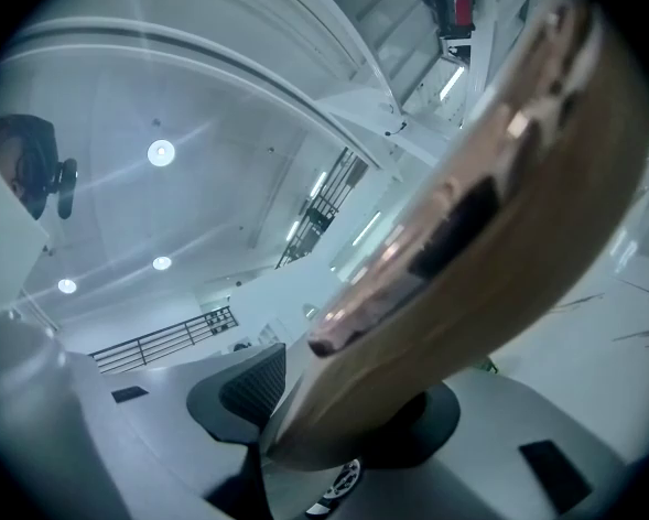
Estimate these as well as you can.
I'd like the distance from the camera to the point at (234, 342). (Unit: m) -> 3.516 metres.
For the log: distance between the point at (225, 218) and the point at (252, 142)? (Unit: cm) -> 214.7 centimetres.
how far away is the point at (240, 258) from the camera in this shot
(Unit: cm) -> 524.1 centimetres.
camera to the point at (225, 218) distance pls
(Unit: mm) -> 4200 millimetres.
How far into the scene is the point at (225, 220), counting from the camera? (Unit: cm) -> 423.9 centimetres.
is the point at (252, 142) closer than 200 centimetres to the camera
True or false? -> False.
